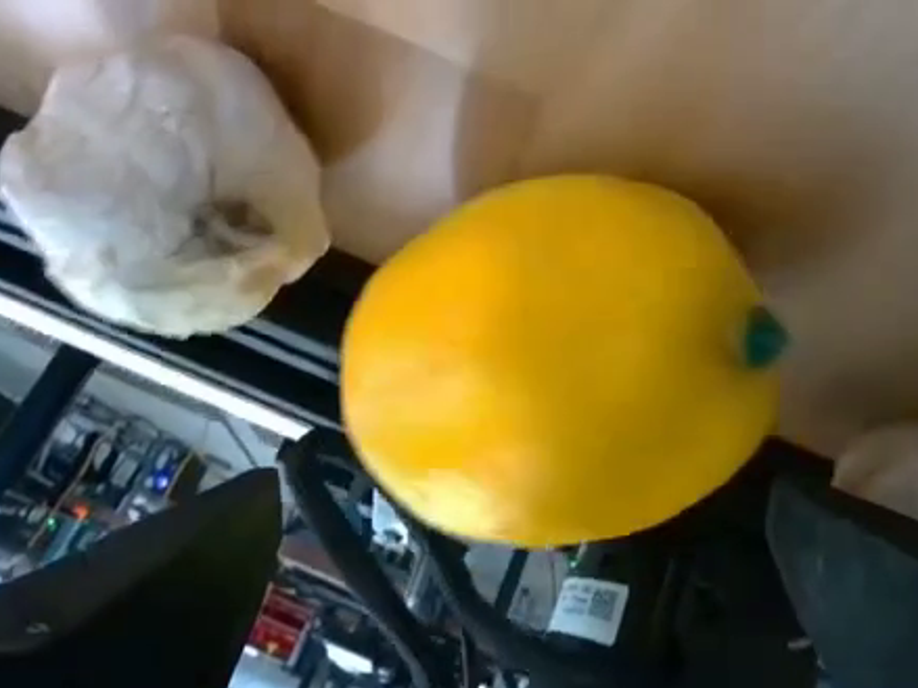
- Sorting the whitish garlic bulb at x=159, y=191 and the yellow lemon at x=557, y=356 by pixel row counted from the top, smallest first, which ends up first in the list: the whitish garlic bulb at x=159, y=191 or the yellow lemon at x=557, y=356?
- The whitish garlic bulb.
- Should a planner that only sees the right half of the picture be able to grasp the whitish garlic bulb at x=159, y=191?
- No.
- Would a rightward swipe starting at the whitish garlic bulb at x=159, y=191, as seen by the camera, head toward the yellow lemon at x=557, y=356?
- Yes.
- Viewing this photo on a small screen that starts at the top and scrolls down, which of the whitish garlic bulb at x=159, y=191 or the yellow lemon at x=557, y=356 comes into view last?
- The yellow lemon.
